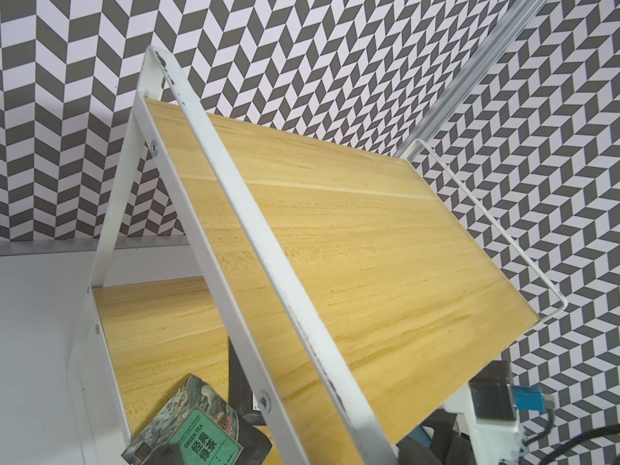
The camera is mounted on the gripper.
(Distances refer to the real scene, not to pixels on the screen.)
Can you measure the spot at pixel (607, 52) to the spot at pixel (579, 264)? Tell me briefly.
Estimated: 32.1 cm.
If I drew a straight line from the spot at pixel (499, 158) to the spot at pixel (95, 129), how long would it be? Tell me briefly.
They're about 70.6 cm apart.
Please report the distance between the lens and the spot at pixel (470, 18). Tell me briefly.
Depth: 62.8 cm.
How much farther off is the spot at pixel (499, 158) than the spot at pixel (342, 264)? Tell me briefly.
Something like 52.8 cm.
